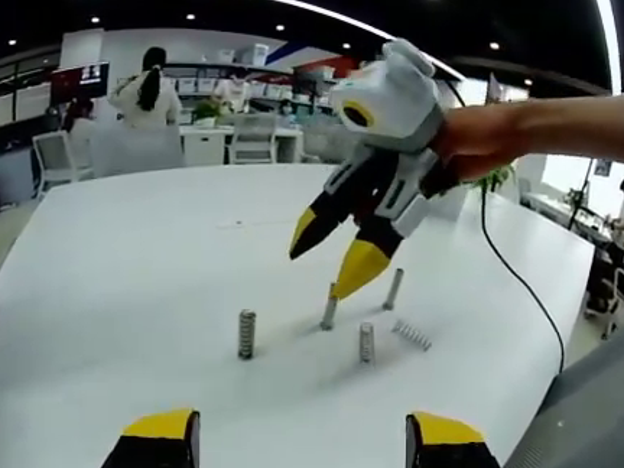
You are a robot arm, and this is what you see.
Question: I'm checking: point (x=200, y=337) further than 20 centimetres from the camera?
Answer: yes

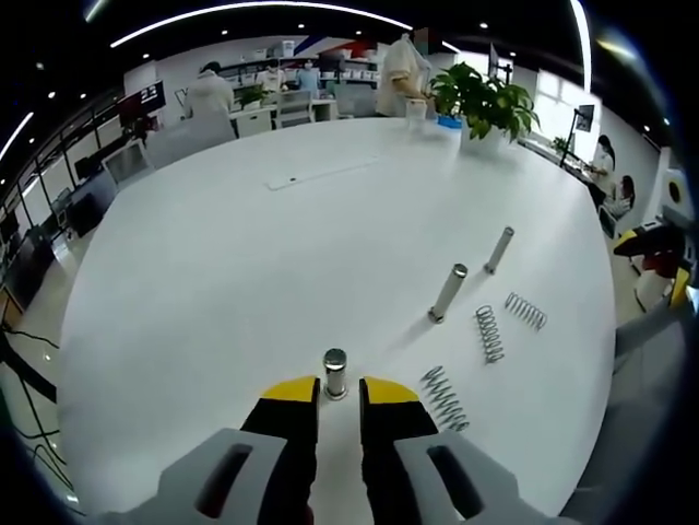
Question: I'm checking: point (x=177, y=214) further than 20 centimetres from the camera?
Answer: yes

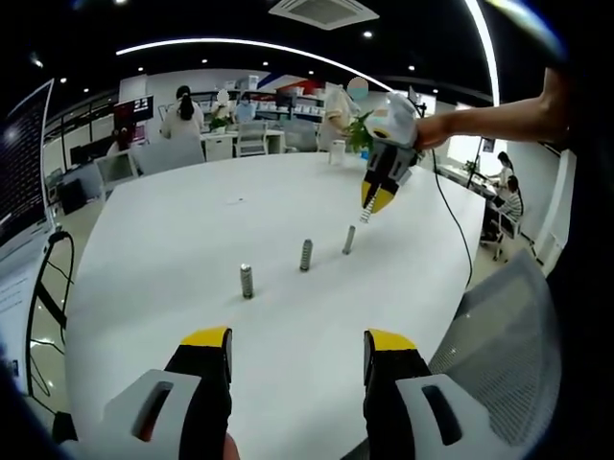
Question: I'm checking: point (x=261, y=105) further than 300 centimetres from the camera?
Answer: yes

